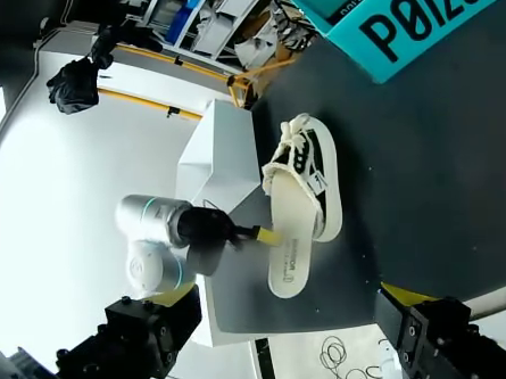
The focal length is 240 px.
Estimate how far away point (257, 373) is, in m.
1.517
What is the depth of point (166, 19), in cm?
179.8
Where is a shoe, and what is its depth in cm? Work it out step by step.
Pixel: (309, 167)
Endpoints: (271, 206), (341, 206)
Size in the image = 341 - 271 = 70 px
True size ≈ 12.2 cm
Depth = focal length * true size / size in the image = 240 * 12.2 / 70 = 41.8 cm
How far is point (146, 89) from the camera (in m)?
1.804
